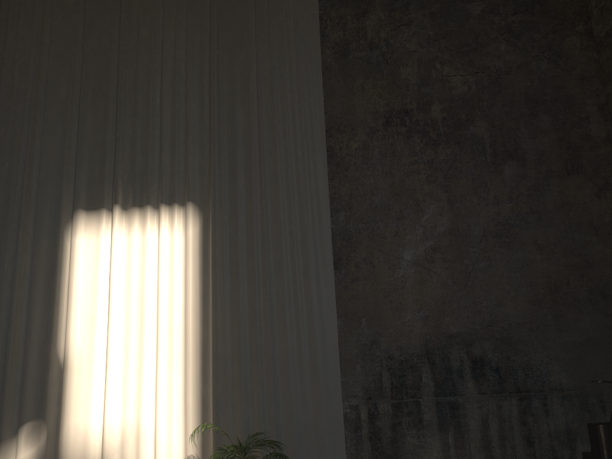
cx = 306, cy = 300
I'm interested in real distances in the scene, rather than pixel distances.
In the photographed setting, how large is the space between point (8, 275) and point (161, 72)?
3682 millimetres

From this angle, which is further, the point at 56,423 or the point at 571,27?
the point at 571,27

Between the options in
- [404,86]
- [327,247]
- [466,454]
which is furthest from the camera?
[404,86]

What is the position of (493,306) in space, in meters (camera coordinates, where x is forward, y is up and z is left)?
(6.80, -0.07, -2.42)

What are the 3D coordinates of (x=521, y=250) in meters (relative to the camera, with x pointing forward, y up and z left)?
(6.93, 0.66, -2.84)

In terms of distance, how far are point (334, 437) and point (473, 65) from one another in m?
5.62

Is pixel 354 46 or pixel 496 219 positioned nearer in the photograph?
pixel 496 219

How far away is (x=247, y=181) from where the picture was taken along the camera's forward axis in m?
7.29

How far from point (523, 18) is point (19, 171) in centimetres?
770

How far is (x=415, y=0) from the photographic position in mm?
7939

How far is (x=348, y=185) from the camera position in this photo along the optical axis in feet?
24.0

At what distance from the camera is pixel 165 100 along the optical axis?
7.64 metres

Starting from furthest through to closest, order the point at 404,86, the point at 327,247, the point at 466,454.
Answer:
the point at 404,86, the point at 327,247, the point at 466,454

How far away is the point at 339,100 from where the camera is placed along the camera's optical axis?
7.65m

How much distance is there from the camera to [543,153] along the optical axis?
23.7ft

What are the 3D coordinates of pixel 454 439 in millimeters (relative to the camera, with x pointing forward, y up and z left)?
(6455, -1709, -1825)

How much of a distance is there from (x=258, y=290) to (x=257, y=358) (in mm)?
903

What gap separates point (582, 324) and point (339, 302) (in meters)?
3.08

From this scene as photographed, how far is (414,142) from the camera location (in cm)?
741

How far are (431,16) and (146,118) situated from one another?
449cm

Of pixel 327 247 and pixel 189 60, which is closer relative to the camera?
pixel 327 247

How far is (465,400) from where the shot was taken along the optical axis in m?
6.55

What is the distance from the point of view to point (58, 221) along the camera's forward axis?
731 cm
